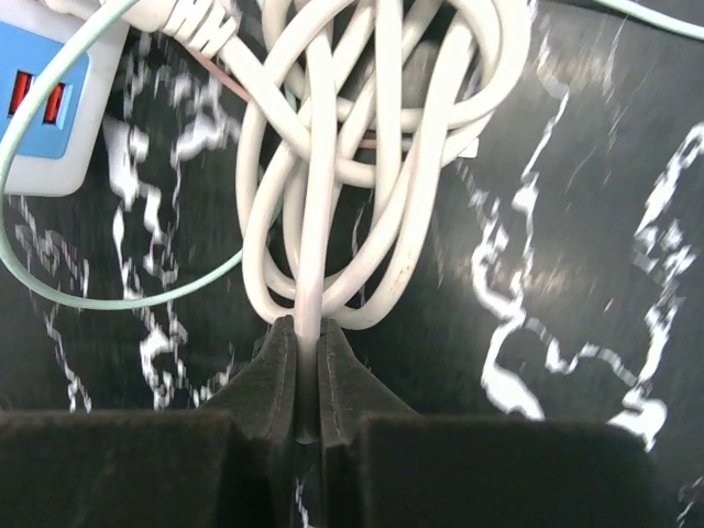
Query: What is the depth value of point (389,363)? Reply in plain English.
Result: From where the picture was taken, point (389,363) is about 18.0 centimeters away.
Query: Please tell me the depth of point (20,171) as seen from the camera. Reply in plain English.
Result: From the lens, point (20,171) is about 13.6 centimeters away.
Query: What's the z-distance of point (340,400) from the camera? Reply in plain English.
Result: Point (340,400) appears at a camera distance of 8.3 centimeters.
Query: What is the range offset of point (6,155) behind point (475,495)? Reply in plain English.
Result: The depth of point (6,155) minus the depth of point (475,495) comes out to 8.2 centimeters.
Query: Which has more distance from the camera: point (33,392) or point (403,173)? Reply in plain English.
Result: Measured from the camera, the farther of point (403,173) and point (33,392) is point (33,392).
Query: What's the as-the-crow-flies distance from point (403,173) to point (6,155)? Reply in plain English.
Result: The segment joining point (403,173) and point (6,155) has a length of 10.4 centimeters.
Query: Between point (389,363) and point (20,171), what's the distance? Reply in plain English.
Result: Point (389,363) and point (20,171) sit about 13.9 centimeters from each other.
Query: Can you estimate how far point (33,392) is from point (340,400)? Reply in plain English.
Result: The real-world distance between point (340,400) and point (33,392) is approximately 18.3 centimeters.
